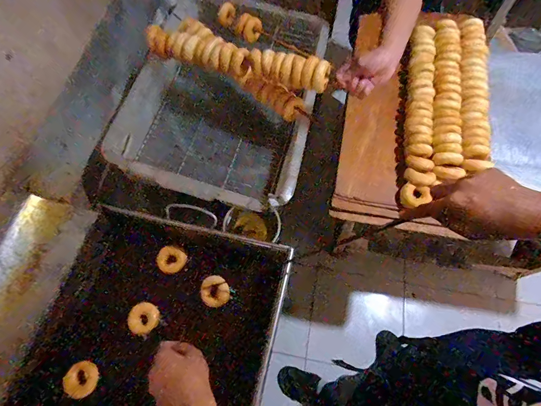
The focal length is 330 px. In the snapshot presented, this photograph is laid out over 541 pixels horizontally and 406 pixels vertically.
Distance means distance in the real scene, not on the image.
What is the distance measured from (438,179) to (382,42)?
1.556ft

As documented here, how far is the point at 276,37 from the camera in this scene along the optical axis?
1022 mm

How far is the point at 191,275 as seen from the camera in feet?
2.647

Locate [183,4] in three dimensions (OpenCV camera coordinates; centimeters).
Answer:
(-28.3, -64.9, 106.6)

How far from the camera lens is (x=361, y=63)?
3.532 ft

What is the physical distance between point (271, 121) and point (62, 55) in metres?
0.524

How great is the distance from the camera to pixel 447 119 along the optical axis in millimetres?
847

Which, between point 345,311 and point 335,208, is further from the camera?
point 345,311

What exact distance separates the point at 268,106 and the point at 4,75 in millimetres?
579

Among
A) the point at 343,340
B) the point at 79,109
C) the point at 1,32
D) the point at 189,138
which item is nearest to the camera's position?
the point at 1,32

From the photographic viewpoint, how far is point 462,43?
0.934m

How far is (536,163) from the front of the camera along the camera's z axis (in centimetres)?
86.0

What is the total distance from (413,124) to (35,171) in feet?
2.930

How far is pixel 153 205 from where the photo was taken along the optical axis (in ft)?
2.556

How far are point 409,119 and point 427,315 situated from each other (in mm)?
903

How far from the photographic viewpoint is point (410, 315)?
1.335 meters

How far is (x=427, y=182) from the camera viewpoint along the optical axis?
2.631 feet

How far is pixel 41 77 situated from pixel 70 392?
67.9cm

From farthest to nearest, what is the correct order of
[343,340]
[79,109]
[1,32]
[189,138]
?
[343,340] → [189,138] → [79,109] → [1,32]

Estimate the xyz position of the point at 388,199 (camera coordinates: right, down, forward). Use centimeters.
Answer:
(30.2, -0.9, 83.5)

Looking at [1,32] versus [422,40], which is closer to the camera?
[1,32]

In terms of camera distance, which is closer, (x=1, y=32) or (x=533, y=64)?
(x=1, y=32)

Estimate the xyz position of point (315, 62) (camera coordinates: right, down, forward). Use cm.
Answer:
(10.0, -31.3, 73.0)
